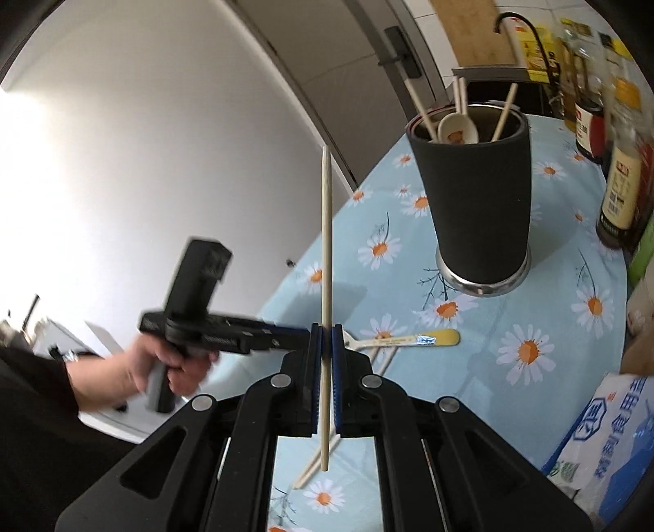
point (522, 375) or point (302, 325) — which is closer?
point (522, 375)

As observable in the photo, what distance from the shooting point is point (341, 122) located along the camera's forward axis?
4.481 feet

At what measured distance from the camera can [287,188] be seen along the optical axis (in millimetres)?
1551

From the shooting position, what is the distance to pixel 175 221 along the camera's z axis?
3.738ft

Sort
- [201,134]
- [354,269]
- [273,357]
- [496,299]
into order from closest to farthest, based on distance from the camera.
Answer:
[496,299] → [273,357] → [354,269] → [201,134]

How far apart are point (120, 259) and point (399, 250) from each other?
4.342ft

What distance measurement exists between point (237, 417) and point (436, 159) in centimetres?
18.5

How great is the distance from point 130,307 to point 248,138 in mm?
1174

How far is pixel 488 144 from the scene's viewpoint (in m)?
0.118

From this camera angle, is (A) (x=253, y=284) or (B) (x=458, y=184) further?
(A) (x=253, y=284)

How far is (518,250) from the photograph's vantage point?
0.186 metres

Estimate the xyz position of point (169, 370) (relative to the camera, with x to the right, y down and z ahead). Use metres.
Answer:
(-0.167, 0.106, 0.218)

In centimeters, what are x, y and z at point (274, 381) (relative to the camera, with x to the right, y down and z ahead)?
(-1.7, 3.7, 7.8)

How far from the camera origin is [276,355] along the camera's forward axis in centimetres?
31.7

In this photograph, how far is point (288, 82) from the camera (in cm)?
124.5

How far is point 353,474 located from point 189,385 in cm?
19.1

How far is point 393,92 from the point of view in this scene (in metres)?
0.999

